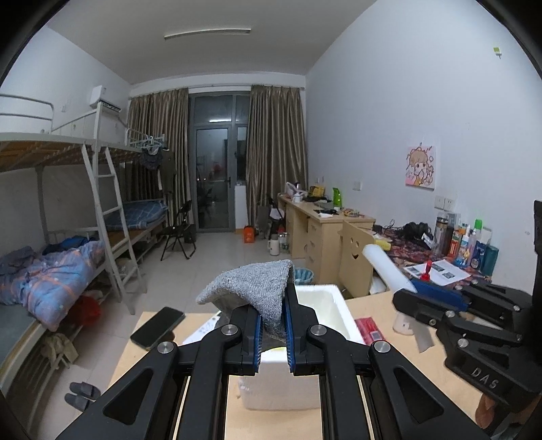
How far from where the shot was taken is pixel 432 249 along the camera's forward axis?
0.966 metres

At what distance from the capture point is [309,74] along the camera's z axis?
289.6cm

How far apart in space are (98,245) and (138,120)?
2.950 m

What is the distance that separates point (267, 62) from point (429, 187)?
10.685 feet

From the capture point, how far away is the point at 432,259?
85.6cm

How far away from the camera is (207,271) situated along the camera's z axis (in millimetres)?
2325

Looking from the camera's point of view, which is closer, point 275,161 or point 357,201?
point 357,201

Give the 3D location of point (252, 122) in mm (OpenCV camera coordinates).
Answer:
(-350, -1987, 3253)

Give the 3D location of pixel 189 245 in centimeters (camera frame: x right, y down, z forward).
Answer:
(-131.2, 15.7, 311.7)

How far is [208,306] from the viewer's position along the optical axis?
1.692 m

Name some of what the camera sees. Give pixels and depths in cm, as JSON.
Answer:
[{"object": "gray cloth", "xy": [250, 287], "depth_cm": 9.6}, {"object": "phone", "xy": [157, 326], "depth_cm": 43.8}, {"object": "table", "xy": [423, 367], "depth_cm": 30.4}, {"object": "white foam box", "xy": [334, 305], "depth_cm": 33.5}]

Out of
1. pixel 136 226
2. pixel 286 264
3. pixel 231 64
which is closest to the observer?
pixel 286 264

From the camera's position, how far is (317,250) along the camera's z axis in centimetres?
186.8

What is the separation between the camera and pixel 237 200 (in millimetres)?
3694

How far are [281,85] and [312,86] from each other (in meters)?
0.602

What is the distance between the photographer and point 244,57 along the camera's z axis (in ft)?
8.092

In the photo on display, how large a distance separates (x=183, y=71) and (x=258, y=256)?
3538 millimetres

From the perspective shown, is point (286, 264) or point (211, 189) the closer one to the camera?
point (286, 264)
